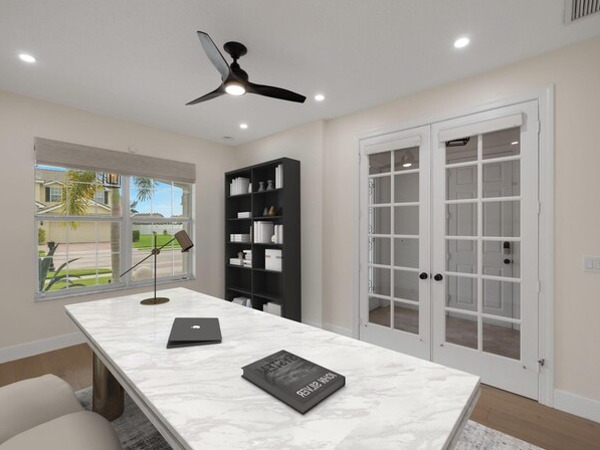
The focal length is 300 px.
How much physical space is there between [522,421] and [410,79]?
9.26ft

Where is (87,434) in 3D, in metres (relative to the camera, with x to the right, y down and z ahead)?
(-0.85, 0.84, 1.22)

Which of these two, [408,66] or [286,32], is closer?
[286,32]

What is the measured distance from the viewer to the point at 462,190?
2.70 metres

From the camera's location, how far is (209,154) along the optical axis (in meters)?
4.65

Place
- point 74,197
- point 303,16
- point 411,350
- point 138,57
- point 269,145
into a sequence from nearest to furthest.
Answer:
point 303,16 < point 138,57 < point 411,350 < point 74,197 < point 269,145

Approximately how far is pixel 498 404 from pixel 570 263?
1.19m

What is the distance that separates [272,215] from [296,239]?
1.48 ft

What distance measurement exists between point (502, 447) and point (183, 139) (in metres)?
4.66

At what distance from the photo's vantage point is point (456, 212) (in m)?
2.75

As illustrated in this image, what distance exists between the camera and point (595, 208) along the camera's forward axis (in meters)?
2.07

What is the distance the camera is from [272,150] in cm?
432

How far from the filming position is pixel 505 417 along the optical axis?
214 centimetres

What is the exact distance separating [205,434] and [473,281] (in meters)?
2.57

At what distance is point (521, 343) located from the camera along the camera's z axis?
2.38 m

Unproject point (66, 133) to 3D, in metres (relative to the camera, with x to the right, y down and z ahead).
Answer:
(-2.60, -1.03, 3.37)

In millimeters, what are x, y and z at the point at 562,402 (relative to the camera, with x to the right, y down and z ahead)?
(1924, 1299, 2192)

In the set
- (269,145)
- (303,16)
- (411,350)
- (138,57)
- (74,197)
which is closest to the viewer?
(303,16)

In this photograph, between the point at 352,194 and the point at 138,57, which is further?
the point at 352,194

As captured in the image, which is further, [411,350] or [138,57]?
[411,350]

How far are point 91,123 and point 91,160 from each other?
450mm

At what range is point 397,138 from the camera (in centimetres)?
310

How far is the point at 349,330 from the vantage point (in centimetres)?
350
